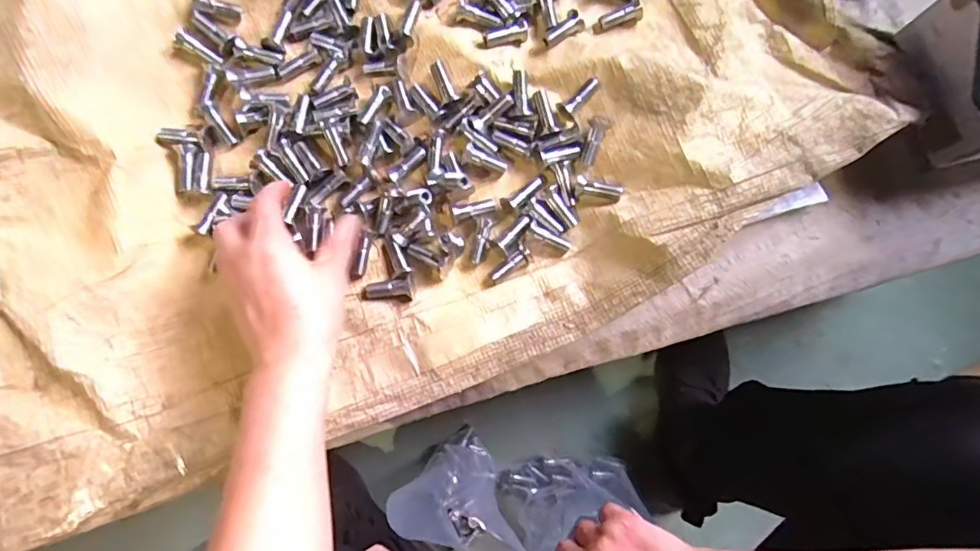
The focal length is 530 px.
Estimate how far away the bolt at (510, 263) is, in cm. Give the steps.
Edges: (491, 281), (528, 248)
Actual size ≈ 3.7 cm
Size in pixels = √((528 − 491)² + (281 − 248)²) = 50 px
Distance = focal length × actual size ÷ size in pixels = 530 × 3.7 ÷ 50 = 39.2 cm
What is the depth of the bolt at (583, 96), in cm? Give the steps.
Edges: (566, 111), (599, 79)
Actual size ≈ 3.5 cm
Size in pixels = √((599 − 566)² + (111 − 79)²) = 46 px
Distance = focal length × actual size ÷ size in pixels = 530 × 3.5 ÷ 46 = 40.3 cm
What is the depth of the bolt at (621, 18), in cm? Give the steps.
Edges: (594, 32), (642, 6)
Actual size ≈ 4.6 cm
Size in pixels = √((642 − 594)² + (32 − 6)²) = 55 px
Distance = focal length × actual size ÷ size in pixels = 530 × 4.6 ÷ 55 = 44.3 cm
